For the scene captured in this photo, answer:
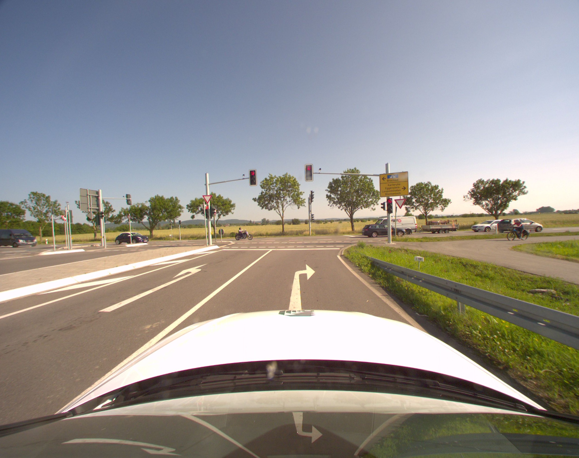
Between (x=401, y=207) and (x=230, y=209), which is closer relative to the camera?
(x=401, y=207)

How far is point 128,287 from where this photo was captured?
562cm

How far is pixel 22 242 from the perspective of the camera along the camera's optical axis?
99.0 ft

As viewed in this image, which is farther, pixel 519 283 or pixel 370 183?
pixel 370 183

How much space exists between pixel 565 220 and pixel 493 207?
56.8ft

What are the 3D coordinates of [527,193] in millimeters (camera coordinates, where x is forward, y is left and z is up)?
(41409, -44787, 6468)

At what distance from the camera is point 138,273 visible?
23.7ft

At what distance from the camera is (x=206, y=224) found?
15.8 meters

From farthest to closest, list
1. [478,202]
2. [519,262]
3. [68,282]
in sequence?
[478,202] → [519,262] → [68,282]

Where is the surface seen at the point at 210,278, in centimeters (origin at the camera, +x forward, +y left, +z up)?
(645, 247, -148)

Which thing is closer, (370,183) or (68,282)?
(68,282)

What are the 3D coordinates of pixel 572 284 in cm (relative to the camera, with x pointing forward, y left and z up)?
(636, -818, -163)

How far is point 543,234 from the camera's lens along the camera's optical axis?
2083 cm

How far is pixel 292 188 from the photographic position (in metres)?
42.4

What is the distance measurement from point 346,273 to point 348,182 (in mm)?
34937

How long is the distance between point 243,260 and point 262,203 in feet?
112

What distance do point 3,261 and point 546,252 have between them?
28340 mm

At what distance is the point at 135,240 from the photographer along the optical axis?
86.2 ft

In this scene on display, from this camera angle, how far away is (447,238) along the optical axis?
19601 millimetres

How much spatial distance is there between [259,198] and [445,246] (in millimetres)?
33331

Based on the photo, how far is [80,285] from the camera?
19.0 feet

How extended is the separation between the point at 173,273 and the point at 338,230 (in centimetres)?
4194

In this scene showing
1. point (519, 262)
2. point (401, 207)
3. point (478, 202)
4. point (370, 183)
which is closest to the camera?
point (519, 262)
